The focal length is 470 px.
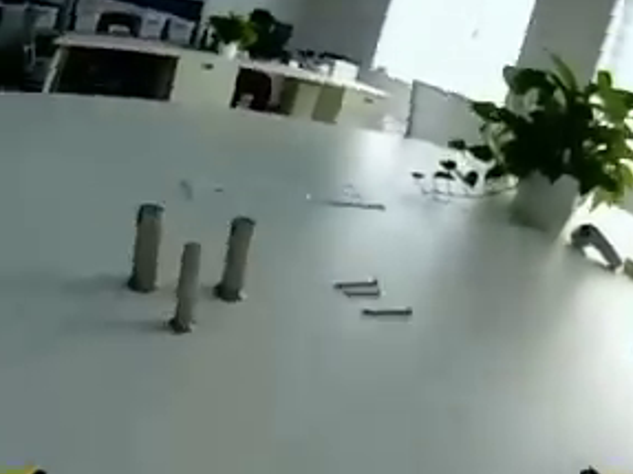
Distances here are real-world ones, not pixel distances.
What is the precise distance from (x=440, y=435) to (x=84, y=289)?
8.04 inches

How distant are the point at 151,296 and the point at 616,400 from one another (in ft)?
1.233

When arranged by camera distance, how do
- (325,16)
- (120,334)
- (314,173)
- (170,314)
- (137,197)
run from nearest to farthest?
(120,334) → (170,314) → (137,197) → (314,173) → (325,16)

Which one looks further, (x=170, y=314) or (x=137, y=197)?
(x=137, y=197)

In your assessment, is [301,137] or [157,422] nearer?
[157,422]

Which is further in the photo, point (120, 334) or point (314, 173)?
point (314, 173)

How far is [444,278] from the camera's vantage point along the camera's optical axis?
364mm

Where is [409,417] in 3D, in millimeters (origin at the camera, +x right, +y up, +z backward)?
(50, -96, -233)

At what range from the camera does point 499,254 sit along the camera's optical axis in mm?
449

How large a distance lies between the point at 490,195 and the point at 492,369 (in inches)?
13.85

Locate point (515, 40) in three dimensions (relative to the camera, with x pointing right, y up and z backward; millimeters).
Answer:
(1340, 1346, -2761)

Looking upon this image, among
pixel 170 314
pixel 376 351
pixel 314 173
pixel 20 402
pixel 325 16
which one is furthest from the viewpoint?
pixel 325 16

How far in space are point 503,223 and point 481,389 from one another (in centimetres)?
30.3

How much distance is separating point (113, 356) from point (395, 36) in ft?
13.153

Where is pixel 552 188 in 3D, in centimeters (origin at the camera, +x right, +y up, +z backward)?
(32.6, 7.1, -58.5)

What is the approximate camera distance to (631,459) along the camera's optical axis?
0.268m

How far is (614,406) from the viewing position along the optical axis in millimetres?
316

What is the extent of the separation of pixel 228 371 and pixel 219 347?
0.015 meters

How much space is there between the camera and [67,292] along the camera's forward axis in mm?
212

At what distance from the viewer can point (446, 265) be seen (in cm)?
38.5

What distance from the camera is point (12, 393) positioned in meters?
0.156

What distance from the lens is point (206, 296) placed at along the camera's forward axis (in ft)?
0.818

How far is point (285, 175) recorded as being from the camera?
40.1 cm
